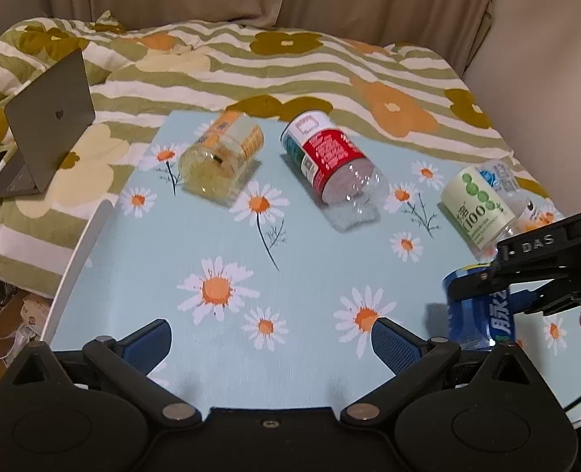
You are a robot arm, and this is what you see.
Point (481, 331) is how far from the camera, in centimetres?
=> The camera is separated from point (481, 331) by 18.5 centimetres.
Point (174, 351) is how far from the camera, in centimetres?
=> The camera is separated from point (174, 351) by 21.7 centimetres.
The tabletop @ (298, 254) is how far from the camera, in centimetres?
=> The camera is separated from the tabletop @ (298, 254) by 28.7 centimetres.
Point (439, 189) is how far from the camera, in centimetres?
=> The camera is separated from point (439, 189) by 37.9 centimetres.
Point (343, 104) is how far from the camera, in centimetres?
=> The camera is separated from point (343, 104) by 72.4 centimetres.
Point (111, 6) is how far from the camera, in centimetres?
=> The camera is separated from point (111, 6) by 102.7 centimetres.
